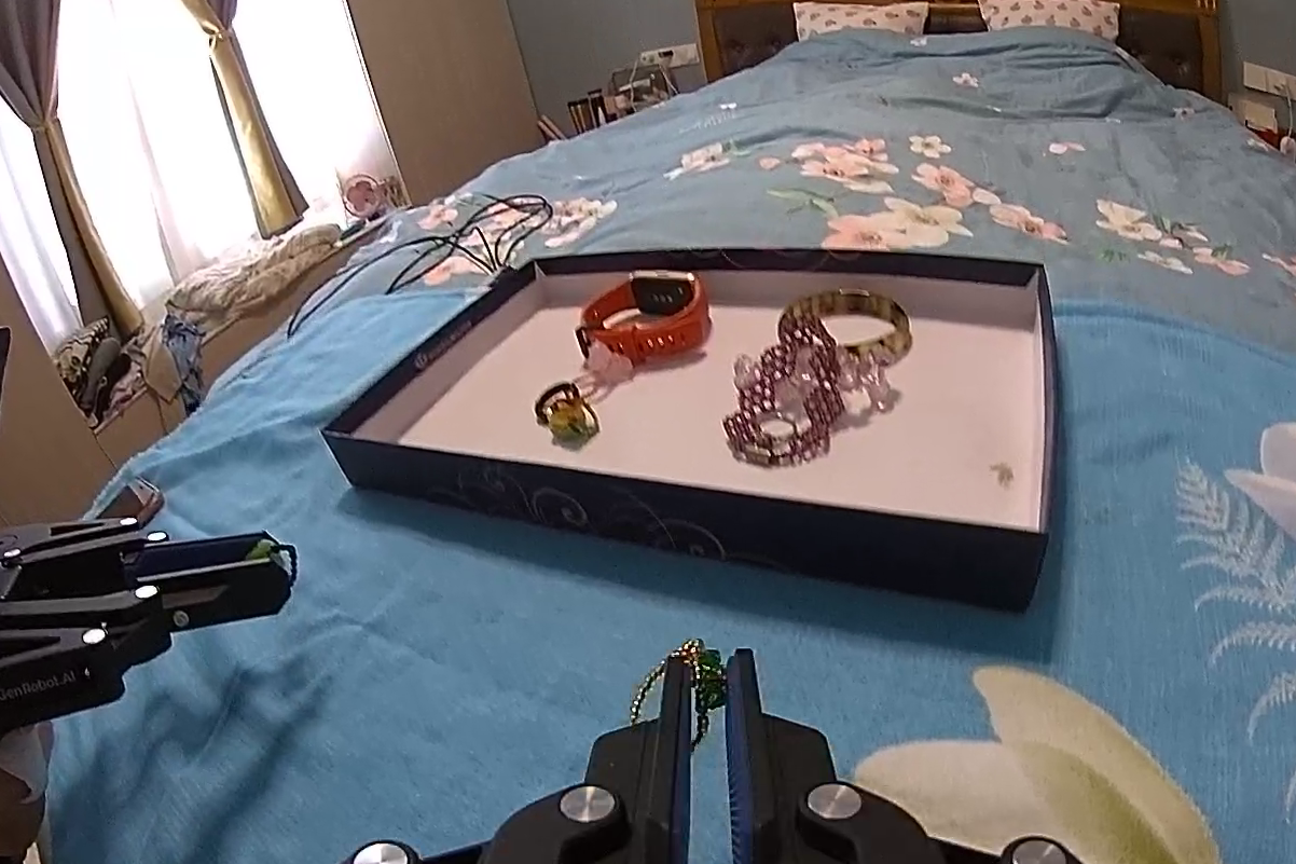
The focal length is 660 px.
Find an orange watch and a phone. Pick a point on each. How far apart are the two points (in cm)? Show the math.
Orange watch: at (672, 304), depth ≈ 34.1 cm
Phone: at (138, 499), depth ≈ 32.4 cm
Difference in the image plane ≈ 37.6 cm
Depth difference = 34.1 - 32.4 = 1.7 cm
Distance = √(difference in the image plane² + depth difference²) = √(37.6² + 1.7²) = 37.6 cm
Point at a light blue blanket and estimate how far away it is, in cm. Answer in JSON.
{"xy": [1211, 723], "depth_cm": 13.1}
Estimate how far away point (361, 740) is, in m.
0.18
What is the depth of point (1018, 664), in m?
0.16
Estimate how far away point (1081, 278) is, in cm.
45.2
